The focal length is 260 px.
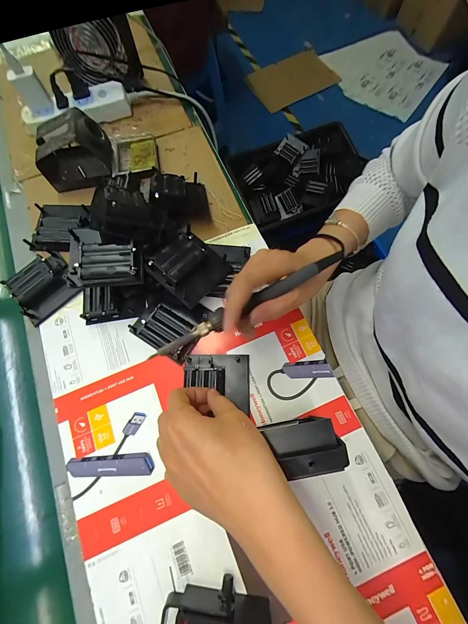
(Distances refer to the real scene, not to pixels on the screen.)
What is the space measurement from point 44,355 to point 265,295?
28.5 cm

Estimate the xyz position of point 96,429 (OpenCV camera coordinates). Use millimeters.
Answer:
(-158, 135, 302)

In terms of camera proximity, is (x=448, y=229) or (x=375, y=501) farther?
(x=375, y=501)

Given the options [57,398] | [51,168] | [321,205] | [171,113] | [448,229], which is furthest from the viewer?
[321,205]

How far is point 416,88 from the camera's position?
152.0 centimetres

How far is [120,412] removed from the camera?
307mm

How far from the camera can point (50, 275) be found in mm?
344

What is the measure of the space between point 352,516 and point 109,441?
269mm

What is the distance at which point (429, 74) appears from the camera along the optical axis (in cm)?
155.1

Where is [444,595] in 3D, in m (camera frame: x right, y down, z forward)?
(0.197, 0.265, 0.246)

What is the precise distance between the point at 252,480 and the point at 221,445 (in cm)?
2.9

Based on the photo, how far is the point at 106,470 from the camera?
0.947 ft

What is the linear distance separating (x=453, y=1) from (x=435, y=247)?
234.4 cm

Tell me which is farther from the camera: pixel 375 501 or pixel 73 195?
pixel 73 195

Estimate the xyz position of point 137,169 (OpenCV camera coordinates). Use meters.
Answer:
(-0.147, -0.217, 0.401)

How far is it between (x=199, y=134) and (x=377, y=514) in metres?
0.558

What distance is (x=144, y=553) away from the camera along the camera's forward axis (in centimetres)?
26.6

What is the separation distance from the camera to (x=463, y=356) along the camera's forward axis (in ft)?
0.659

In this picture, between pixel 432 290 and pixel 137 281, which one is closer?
pixel 432 290

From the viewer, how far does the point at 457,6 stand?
1.435 meters

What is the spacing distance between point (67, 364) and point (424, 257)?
395mm

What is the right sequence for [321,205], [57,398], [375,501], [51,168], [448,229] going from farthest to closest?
[321,205] → [51,168] → [57,398] → [375,501] → [448,229]

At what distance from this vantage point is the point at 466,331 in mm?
199
